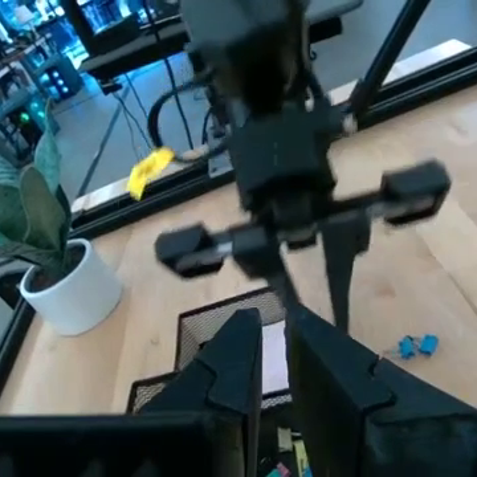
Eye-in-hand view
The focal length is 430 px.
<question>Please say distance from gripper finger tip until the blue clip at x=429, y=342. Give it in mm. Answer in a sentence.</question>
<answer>From the fingertips, the distance to the blue clip at x=429, y=342 comes to 263 millimetres.</answer>
